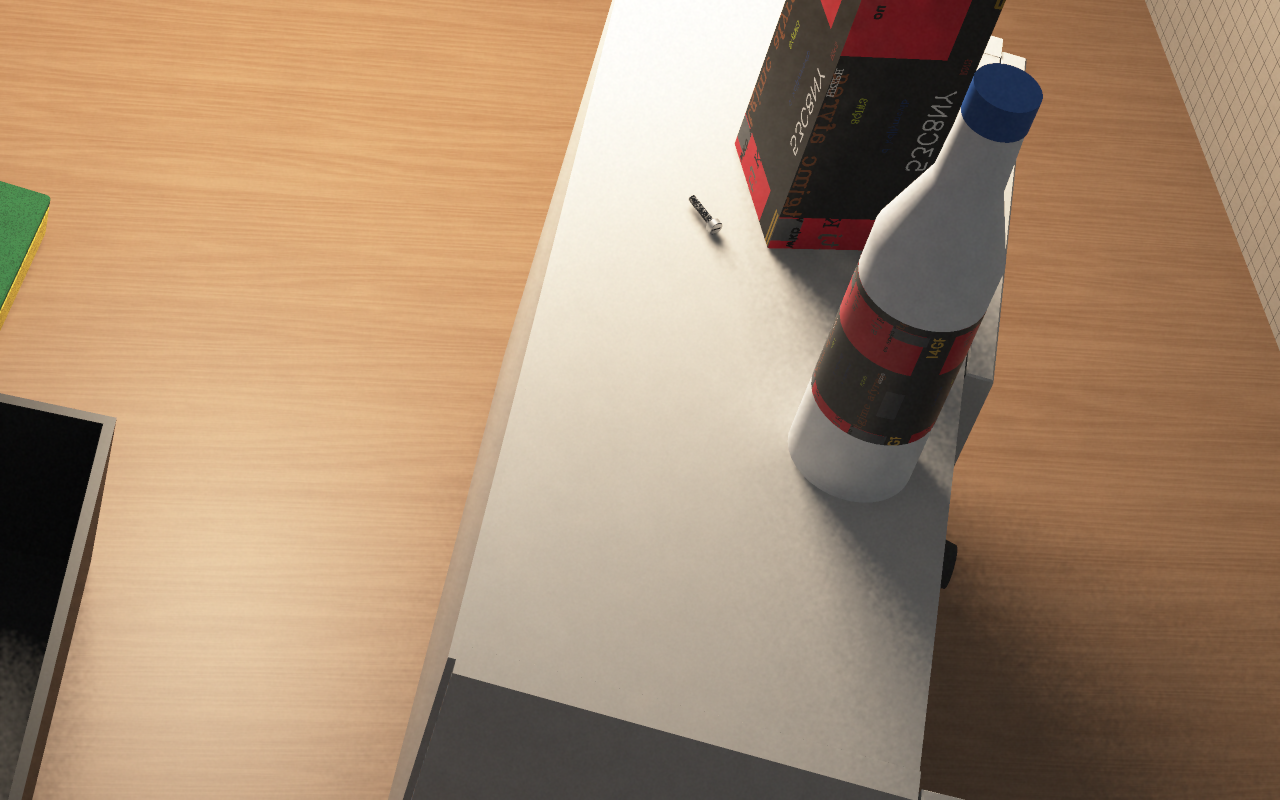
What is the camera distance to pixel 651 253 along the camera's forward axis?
1.531 m

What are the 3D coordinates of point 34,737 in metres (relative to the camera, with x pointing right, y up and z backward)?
(-0.288, -0.161, -1.511)

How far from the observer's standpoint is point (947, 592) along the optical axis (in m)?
1.880

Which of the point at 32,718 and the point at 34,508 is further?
the point at 34,508

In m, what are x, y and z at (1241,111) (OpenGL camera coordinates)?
(0.411, 0.197, -2.165)

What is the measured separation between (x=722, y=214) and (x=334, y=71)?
566 millimetres

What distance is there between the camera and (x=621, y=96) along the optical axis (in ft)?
5.259

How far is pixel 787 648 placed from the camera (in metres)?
1.383

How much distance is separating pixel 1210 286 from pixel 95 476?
835 mm

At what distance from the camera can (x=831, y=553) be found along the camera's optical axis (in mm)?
1427

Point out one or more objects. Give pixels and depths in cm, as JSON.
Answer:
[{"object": "bottle", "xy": [915, 302], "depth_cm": 136.0}]

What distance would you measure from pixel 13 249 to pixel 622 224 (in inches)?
18.41

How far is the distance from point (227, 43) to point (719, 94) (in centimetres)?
53.5

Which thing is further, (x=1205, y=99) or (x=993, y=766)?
(x=1205, y=99)

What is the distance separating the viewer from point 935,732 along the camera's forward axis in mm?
1805

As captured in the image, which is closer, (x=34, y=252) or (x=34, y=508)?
(x=34, y=508)

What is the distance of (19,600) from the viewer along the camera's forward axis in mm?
1709

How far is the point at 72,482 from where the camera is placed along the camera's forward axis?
1687 millimetres
